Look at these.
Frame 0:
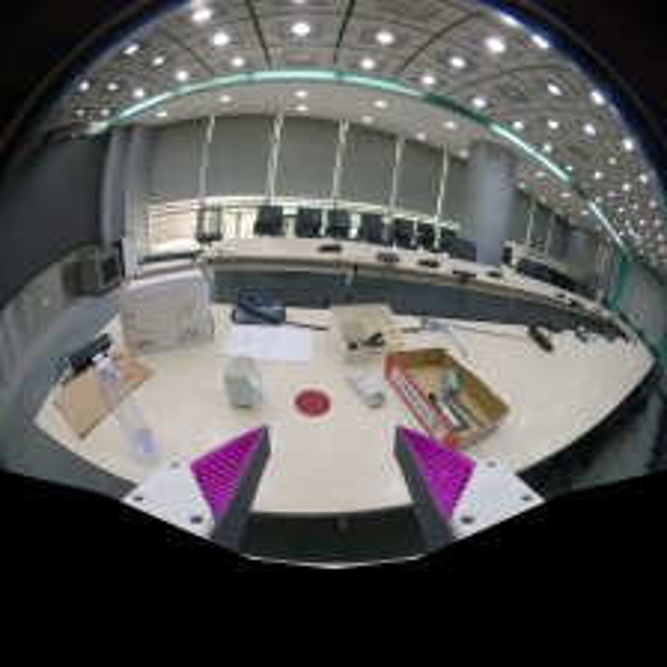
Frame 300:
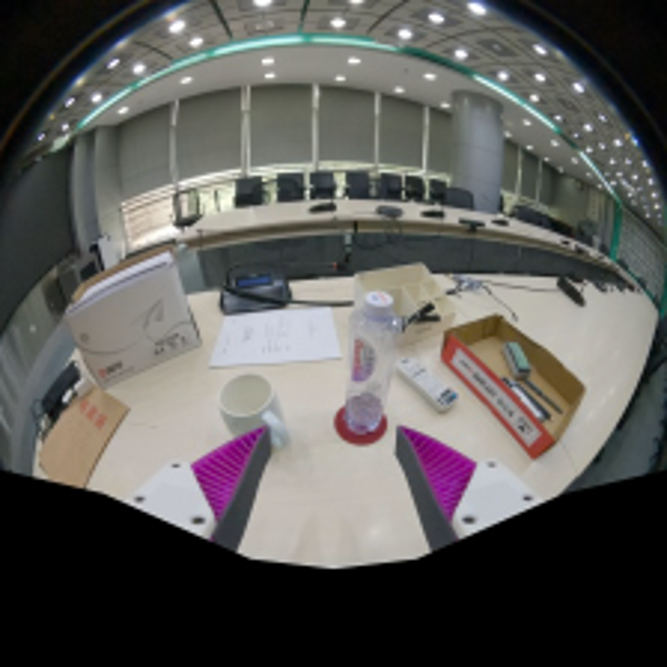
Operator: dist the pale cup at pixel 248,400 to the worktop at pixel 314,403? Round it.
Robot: 12 cm
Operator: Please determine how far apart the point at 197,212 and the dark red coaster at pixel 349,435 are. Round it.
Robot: 479 cm
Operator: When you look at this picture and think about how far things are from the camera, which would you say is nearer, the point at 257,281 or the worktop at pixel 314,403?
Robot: the worktop at pixel 314,403
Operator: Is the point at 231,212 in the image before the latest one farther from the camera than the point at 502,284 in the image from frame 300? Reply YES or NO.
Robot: YES
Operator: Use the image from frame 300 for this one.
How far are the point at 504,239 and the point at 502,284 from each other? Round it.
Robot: 152 cm
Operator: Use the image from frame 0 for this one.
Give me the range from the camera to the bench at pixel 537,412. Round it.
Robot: 65 cm
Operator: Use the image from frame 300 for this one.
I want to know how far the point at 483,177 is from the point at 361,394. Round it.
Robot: 475 cm
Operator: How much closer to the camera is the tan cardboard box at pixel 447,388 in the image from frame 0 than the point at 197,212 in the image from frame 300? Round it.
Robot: 312 cm
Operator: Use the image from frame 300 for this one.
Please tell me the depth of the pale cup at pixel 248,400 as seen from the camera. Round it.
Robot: 40 cm
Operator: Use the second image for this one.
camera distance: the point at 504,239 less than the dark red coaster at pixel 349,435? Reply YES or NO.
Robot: NO
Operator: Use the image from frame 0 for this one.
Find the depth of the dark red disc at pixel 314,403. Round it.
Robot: 64 cm
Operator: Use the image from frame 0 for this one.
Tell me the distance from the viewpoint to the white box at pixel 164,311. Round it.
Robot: 67 cm
